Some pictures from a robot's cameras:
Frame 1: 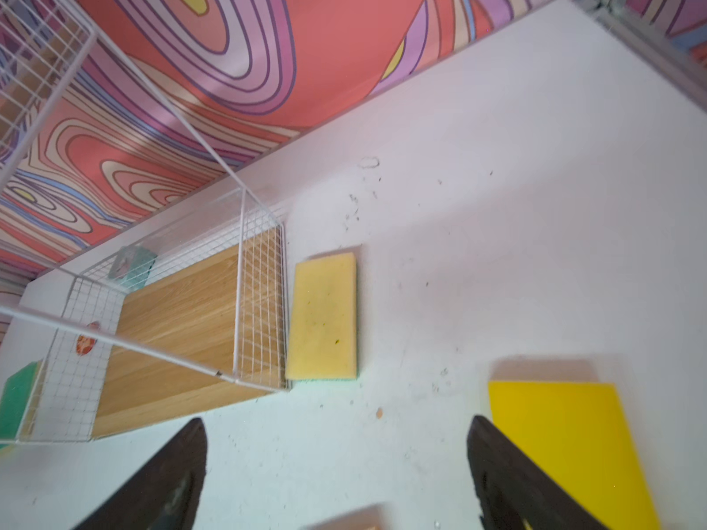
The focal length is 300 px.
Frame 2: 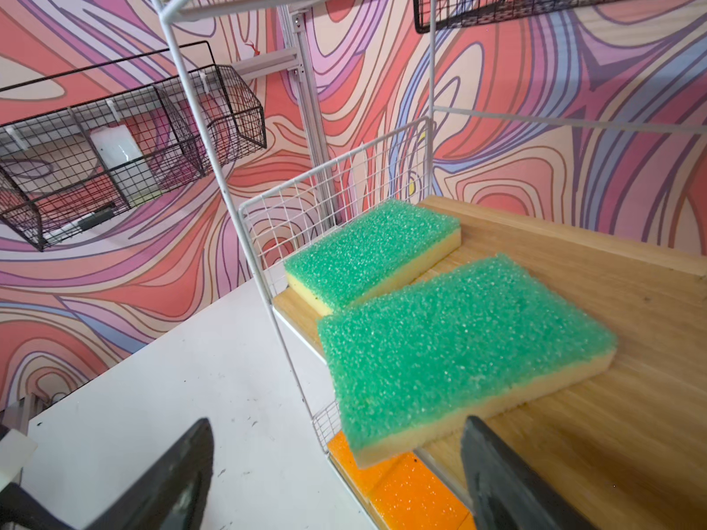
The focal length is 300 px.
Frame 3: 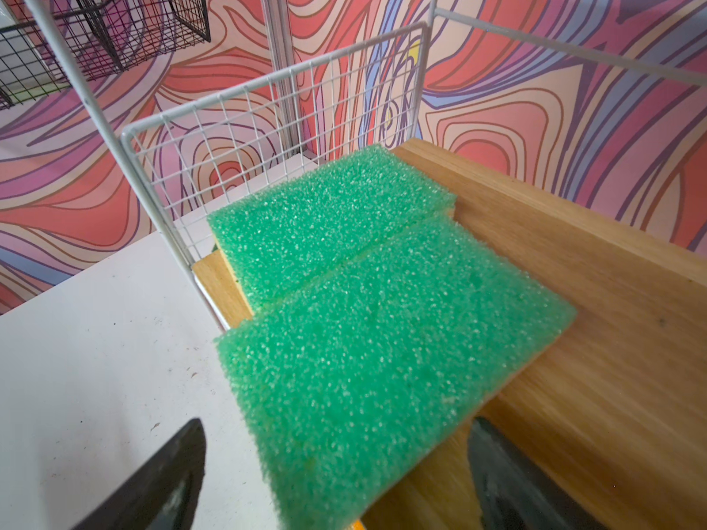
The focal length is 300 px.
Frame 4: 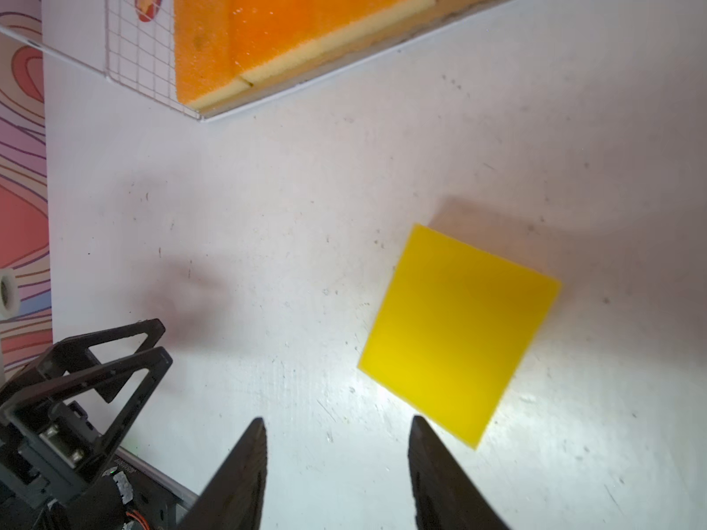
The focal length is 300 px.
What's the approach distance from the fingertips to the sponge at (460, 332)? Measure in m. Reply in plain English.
About 0.056 m.
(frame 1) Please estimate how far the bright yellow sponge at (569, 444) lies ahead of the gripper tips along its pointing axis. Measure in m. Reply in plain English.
About 0.051 m, forward only.
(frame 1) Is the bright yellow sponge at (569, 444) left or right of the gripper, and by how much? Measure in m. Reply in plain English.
Approximately 0.146 m right.
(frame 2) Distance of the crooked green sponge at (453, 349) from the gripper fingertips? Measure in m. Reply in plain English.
About 0.068 m from the crooked green sponge at (453, 349).
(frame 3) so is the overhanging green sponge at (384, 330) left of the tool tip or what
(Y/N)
N
